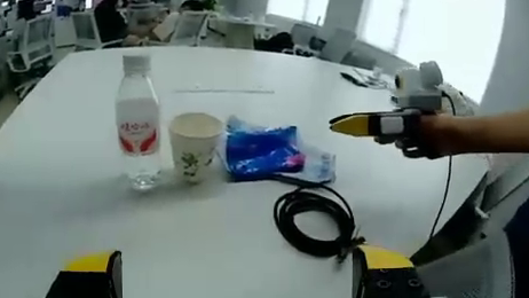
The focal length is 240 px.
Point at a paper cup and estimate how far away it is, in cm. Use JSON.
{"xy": [195, 146], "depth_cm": 30.0}
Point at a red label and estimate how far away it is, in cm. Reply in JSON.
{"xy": [140, 120], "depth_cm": 25.5}
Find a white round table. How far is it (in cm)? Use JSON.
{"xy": [218, 268], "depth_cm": 23.7}
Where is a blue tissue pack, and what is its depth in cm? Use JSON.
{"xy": [267, 150], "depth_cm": 39.2}
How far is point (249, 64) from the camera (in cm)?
95.2
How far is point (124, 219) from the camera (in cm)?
26.9
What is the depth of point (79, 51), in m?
2.073
